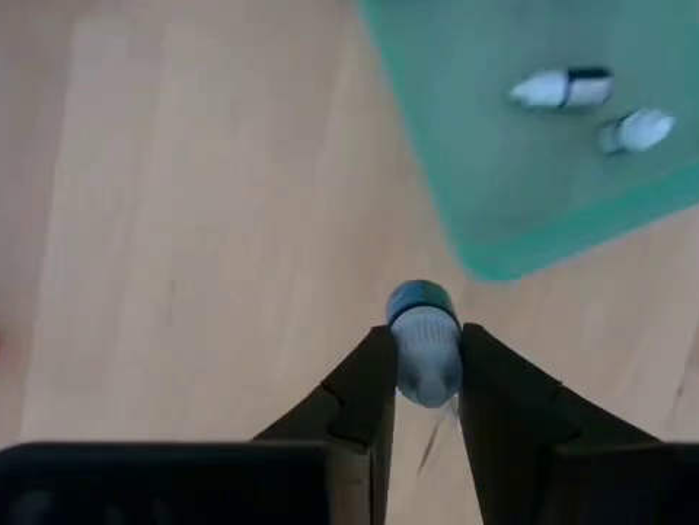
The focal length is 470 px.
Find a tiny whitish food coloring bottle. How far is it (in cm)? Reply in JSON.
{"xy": [571, 88], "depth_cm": 24.3}
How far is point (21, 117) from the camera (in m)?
0.254
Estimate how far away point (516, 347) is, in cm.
27.1
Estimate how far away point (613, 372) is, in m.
0.273
